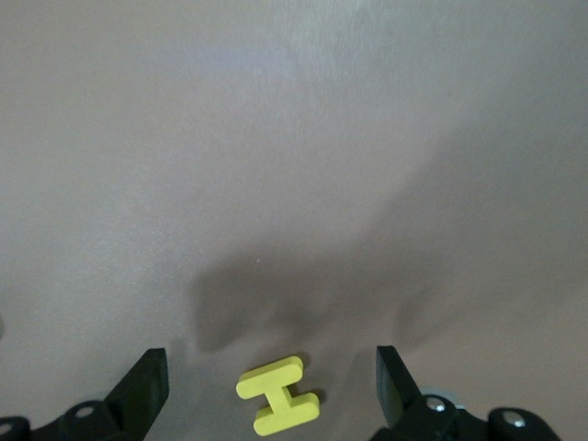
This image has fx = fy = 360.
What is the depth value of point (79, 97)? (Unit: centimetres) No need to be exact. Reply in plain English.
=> The camera is separated from point (79, 97) by 15 centimetres.
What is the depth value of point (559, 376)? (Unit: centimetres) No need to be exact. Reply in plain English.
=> Point (559, 376) lies at roughly 16 centimetres from the camera.
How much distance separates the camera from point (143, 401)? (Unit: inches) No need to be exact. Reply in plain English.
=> Along the camera's viewing axis, point (143, 401) is 5 inches out.
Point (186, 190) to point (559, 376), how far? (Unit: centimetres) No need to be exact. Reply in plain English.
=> The segment joining point (186, 190) and point (559, 376) has a length of 19 centimetres.
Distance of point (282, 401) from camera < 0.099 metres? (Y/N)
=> N.
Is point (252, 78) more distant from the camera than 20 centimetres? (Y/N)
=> N.
